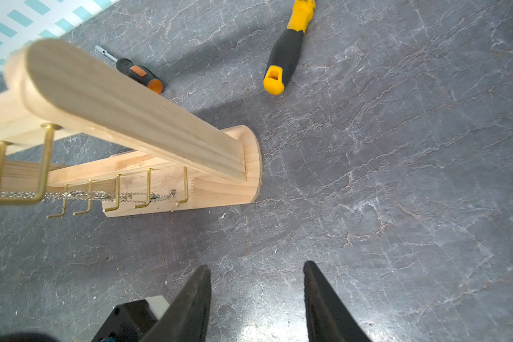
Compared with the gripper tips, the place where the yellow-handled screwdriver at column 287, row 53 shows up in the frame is higher.
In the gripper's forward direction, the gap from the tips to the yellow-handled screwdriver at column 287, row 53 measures 196 mm.
